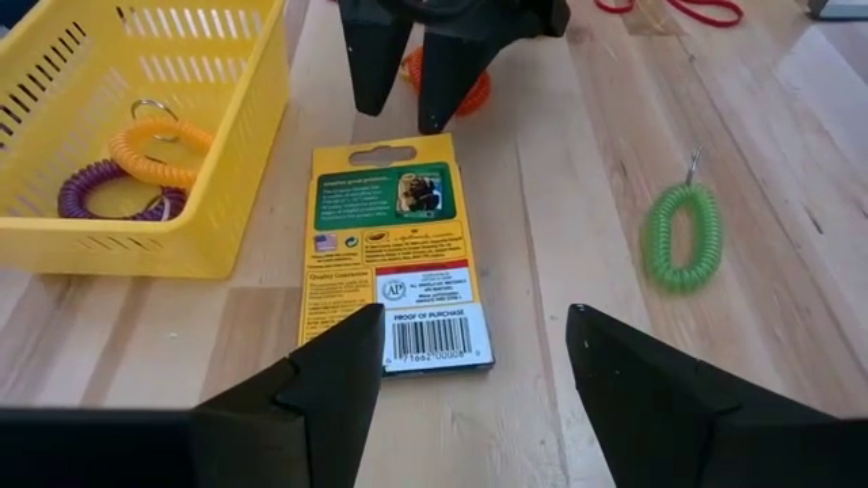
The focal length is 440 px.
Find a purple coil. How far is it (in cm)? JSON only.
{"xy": [103, 171], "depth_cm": 20.8}
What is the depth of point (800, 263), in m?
0.197
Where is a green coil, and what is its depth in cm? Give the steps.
Position in the image: (682, 279)
Edge pixels: (643, 238), (722, 238)
Size in the image = 722 − 643 = 79 px
Actual size ≈ 3.5 cm
Depth = focal length × actual size / size in the image = 440 × 3.5 / 79 = 19.5 cm
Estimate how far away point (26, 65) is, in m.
0.192
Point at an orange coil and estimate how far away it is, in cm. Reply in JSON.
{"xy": [480, 99], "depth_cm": 25.1}
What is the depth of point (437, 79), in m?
0.231
